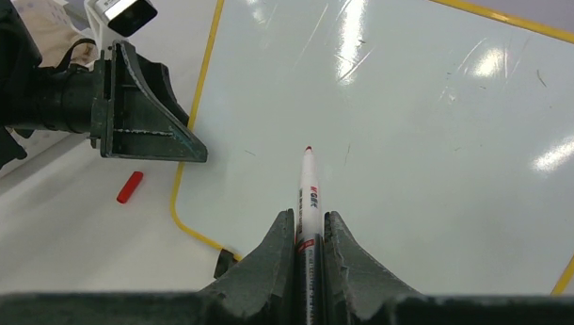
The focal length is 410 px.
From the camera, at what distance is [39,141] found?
0.521 m

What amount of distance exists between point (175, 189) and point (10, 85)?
0.535 feet

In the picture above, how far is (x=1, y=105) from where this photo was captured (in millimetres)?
374

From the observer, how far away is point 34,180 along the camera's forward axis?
50.6 cm

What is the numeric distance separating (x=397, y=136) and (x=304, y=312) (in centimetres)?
24.7

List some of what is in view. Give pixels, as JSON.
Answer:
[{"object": "white red-tipped marker", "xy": [306, 192]}]

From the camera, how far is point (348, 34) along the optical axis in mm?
329

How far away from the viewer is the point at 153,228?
0.458 metres

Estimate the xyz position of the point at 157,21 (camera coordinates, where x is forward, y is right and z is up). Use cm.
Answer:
(73.1, -22.4, 24.6)

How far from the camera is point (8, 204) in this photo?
48.4cm

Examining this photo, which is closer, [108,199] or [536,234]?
[536,234]

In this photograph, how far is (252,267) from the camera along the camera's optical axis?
0.305 ft

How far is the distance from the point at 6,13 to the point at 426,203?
1.184 ft

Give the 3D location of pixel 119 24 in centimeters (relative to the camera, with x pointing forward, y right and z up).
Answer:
(37.1, -14.6, 12.2)

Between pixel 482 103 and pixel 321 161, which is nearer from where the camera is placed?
pixel 482 103

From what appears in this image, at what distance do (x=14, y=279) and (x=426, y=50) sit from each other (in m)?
0.448

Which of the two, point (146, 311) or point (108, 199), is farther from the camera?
point (108, 199)

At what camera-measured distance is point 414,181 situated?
0.322 m
